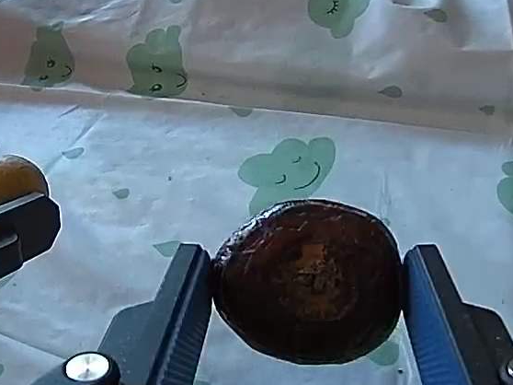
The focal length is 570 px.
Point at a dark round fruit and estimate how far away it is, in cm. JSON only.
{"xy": [308, 283], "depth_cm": 11.3}
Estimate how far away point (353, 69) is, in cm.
31.9
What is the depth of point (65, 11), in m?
0.379
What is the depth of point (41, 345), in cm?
18.4
